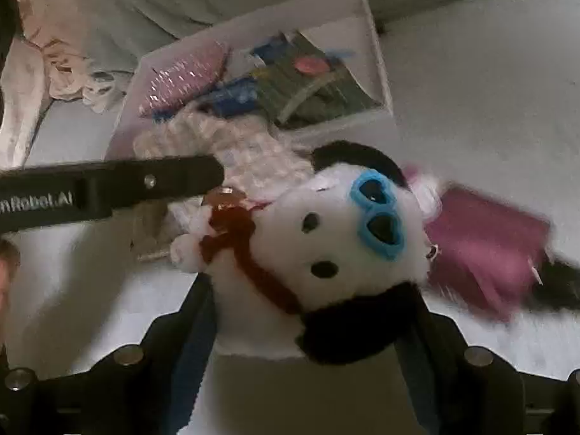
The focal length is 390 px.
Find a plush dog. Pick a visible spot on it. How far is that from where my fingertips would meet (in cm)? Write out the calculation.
Where the fingertips would meet: pixel (304, 291), depth ~ 12.9 cm
Plush dog: pixel (313, 272), depth ~ 9.7 cm
Forward = object depth - fingertip depth = 9.7 - 12.9 = -3.2 cm
Right of the fingertips ~ 0.2 cm
Down from the fingertips ~ -1.4 cm
Straight-line distance = sqrt(forward**2 + right**2 + down**2) = sqrt((-3.2)**2 + 0.2**2 + (-1.4)**2) = 3.5 cm
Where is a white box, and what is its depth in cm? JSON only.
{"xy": [335, 19], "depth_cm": 39.0}
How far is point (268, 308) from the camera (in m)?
0.10
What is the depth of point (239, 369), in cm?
20.6
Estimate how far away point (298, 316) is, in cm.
9.8
